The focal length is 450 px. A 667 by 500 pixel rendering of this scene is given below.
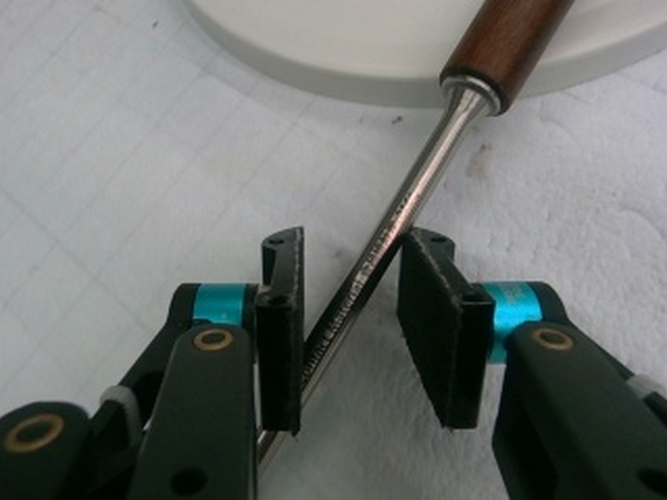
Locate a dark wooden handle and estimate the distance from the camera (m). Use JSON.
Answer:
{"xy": [509, 36], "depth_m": 0.095}

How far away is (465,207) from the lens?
0.12 meters

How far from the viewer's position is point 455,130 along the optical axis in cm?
8.9

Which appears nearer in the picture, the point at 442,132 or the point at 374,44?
the point at 442,132

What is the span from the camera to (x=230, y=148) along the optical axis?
13.2cm

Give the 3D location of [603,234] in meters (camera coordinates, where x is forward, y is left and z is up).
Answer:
(0.107, -0.062, 0.004)

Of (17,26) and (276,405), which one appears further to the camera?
(17,26)

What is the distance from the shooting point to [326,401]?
0.350 feet

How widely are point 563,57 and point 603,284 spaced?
5.4 cm

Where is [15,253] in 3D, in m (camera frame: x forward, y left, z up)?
(0.135, 0.099, -0.001)

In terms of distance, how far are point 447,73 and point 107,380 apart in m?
0.11

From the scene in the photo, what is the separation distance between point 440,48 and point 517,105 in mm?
25

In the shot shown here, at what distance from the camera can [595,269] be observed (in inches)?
4.15

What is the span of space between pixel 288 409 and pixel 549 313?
45 millimetres

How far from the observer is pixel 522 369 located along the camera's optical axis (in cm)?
6.4

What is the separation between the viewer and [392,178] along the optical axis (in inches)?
4.74

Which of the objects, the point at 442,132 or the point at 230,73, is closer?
the point at 442,132

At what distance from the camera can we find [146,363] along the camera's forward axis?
6.9cm
